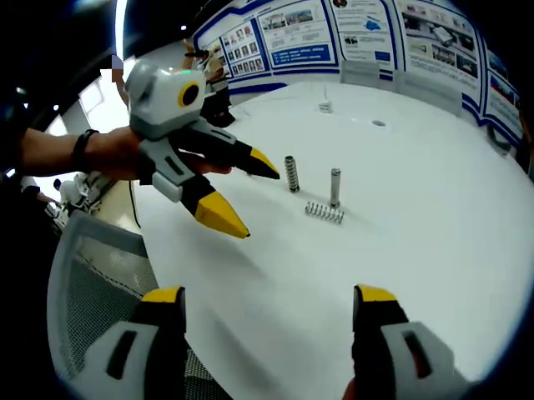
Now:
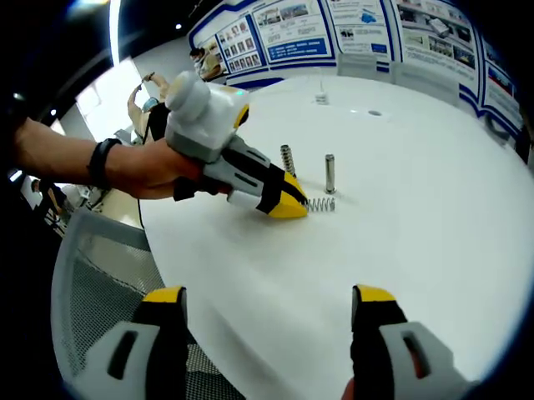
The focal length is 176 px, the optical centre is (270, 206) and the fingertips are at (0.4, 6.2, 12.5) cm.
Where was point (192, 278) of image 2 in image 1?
[190, 281]
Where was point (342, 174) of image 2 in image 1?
[347, 188]
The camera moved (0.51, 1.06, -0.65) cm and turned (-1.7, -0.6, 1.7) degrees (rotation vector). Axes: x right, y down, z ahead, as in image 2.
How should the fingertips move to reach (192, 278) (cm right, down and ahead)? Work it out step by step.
In image 1: (190, 281)
Lens distortion: too large to triangulate
Estimated depth ≈ 19.8 cm
Right of the camera ≈ -10.1 cm
Down from the camera ≈ 9.4 cm
Offset = (right, down, depth) - fingertips = (-10.1, 9.4, 19.8) - (0.4, 6.2, 12.5) = (-10.5, 3.2, 7.3) cm
Between the fingers? no
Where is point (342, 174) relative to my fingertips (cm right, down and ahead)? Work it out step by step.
In image 1: (347, 188)
Lens distortion: small
With the camera's turn undone = (347, 188) rotated by (1.7, 0.6, -1.7) degrees = (349, 180)
Disparity in x = 349 - 342 = 7 px, too small to triangulate
Estimated depth ≈ 25.0 cm
Right of the camera ≈ 11.1 cm
Down from the camera ≈ -4.9 cm
Offset = (right, down, depth) - fingertips = (11.1, -4.9, 25.0) - (0.4, 6.2, 12.5) = (10.7, -11.1, 12.5) cm
Between the fingers? no
